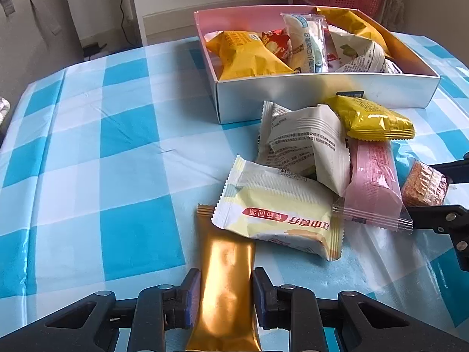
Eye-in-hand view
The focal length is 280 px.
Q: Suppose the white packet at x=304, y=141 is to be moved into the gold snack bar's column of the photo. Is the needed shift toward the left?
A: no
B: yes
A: B
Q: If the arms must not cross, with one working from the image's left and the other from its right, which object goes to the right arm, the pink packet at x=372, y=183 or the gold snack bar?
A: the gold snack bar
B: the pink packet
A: B
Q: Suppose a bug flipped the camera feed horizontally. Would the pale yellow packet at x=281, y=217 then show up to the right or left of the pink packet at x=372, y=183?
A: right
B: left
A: A
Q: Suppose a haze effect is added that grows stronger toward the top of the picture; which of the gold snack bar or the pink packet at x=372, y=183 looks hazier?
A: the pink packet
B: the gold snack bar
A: A
